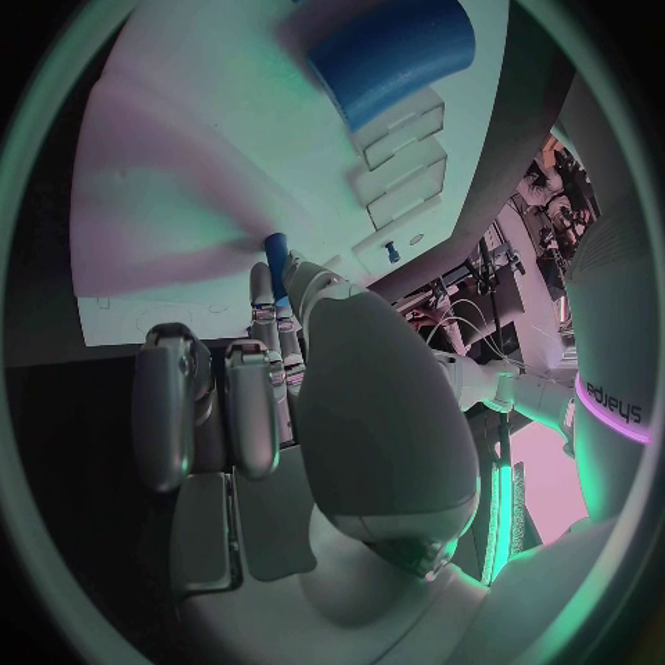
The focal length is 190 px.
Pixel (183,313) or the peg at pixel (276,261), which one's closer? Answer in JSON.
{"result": "peg at pixel (276,261)"}
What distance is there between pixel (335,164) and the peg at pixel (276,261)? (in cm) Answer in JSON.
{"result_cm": 6.6}
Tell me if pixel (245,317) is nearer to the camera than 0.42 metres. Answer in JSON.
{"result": true}
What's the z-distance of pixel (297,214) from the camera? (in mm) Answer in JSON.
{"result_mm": 127}
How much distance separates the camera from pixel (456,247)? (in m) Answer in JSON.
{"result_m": 0.382}
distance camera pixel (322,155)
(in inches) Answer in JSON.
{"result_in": 3.6}
